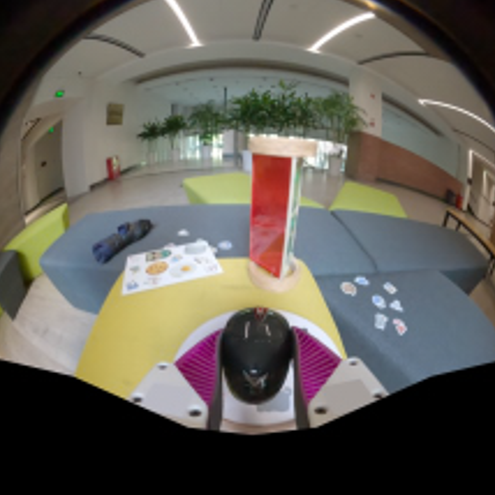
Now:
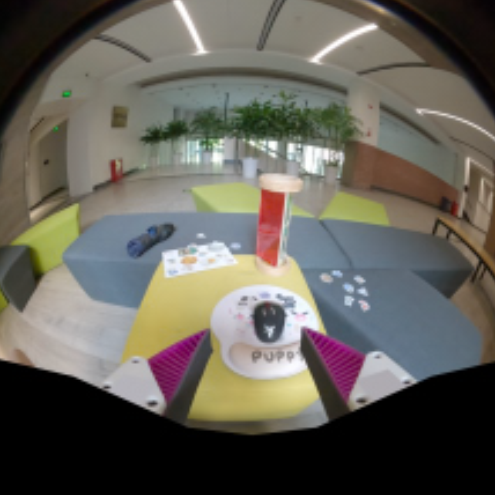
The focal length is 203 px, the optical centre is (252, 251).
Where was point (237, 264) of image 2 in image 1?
[221, 274]
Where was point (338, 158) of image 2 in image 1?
[342, 149]
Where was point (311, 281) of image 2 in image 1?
[328, 294]
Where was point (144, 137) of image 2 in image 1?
[141, 134]
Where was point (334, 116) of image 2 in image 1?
[336, 105]
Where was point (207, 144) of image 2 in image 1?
[205, 139]
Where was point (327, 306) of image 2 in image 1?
[352, 330]
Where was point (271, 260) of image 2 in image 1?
[273, 267]
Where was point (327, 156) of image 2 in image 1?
[330, 147]
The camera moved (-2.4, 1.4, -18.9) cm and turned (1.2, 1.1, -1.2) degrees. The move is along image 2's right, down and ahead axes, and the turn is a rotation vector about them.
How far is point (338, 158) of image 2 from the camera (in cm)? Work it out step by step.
Same point in image 1: (342, 149)
Lens distortion: too large to triangulate
Depth ≈ 438.5 cm
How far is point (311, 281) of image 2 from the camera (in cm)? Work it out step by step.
Same point in image 1: (328, 294)
Lens distortion: too large to triangulate
Depth ≈ 60.5 cm
